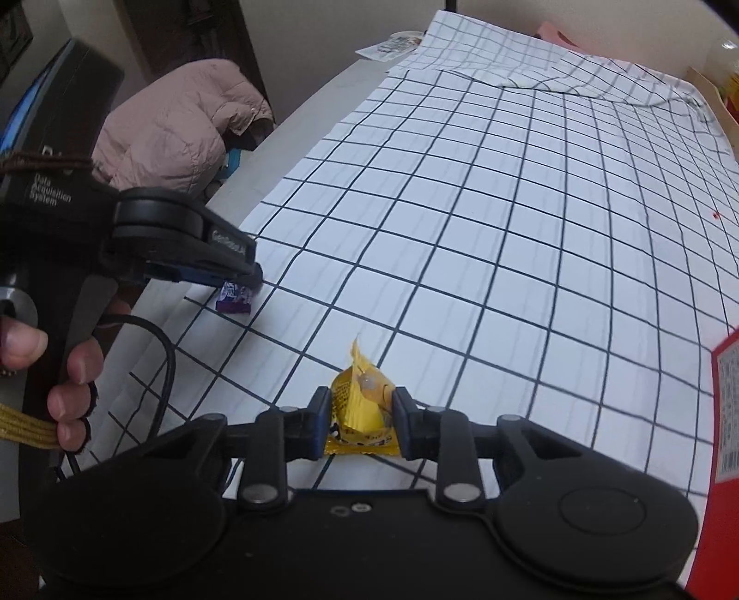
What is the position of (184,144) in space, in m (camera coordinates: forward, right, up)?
(0.623, -0.399, 0.380)

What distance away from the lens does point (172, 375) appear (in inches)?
8.64

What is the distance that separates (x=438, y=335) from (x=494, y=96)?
0.39m

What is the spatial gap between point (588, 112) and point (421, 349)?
1.511ft

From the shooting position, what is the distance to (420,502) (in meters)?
0.06

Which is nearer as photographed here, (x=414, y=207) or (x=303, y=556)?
(x=303, y=556)

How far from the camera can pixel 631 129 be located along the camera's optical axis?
0.34 m

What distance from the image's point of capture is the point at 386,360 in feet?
0.69

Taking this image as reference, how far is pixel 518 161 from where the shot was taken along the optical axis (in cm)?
30.1

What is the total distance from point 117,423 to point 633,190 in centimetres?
53.2

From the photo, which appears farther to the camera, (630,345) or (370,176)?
(370,176)

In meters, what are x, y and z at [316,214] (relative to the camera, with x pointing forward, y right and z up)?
(0.287, -0.041, 0.086)

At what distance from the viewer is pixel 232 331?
236 millimetres

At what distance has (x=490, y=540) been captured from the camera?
44 millimetres

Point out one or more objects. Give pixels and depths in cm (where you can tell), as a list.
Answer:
- yellow candy (358, 411): 13.0 cm
- red box (725, 416)
- purple candy (234, 298): 21.7 cm

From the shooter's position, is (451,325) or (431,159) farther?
(431,159)

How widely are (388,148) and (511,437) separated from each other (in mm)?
324

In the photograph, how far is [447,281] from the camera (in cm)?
23.5
